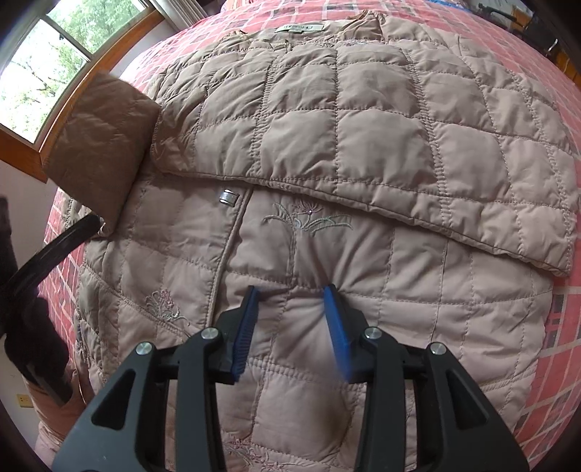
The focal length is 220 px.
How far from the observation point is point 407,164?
0.104 meters

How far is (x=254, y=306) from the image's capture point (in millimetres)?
106

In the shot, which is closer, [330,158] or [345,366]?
[345,366]

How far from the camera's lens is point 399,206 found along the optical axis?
104mm

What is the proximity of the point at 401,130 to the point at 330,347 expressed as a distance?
12.4cm

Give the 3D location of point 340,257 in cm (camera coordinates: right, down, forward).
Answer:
(2.6, 1.1, 11.5)

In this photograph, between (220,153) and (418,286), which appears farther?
(220,153)

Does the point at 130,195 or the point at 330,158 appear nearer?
the point at 330,158

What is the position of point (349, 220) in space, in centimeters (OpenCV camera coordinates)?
(3.1, -0.9, 11.7)

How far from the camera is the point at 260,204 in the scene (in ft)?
0.448

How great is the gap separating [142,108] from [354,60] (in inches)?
8.27

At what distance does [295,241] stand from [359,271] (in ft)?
0.126

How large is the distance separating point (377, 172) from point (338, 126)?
0.115 feet

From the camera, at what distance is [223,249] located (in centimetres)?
13.3

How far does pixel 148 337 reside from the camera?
132 mm

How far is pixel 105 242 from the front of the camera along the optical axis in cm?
17.2

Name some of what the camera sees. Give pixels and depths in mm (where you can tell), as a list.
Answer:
- window [44, 72]
- beige quilted jacket [326, 254]: 117 mm

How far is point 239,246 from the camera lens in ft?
0.431
